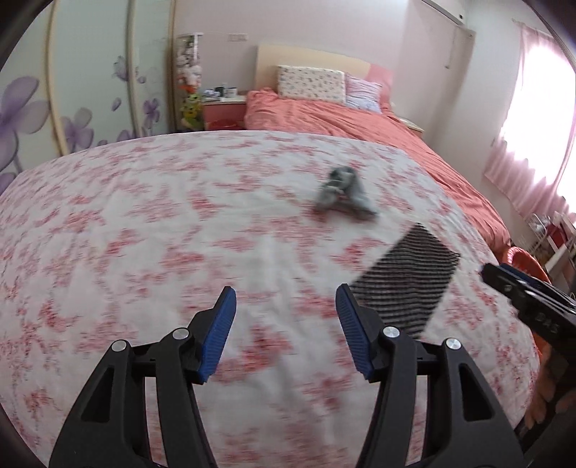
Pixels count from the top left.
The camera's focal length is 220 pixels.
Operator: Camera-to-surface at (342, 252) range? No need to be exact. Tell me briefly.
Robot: About 0.2 m.
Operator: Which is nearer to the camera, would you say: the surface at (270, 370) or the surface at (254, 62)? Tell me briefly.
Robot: The surface at (270, 370).
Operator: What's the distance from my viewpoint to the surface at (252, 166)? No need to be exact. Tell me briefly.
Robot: Depth: 0.3 m.
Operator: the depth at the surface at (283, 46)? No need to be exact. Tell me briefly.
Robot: Close to 1.6 m.
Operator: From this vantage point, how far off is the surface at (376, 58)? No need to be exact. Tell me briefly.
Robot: About 1.8 m.
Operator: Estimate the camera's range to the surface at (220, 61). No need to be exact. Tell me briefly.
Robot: About 1.6 m from the camera.
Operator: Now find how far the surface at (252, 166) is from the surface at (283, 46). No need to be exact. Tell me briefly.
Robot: Approximately 2.2 m.
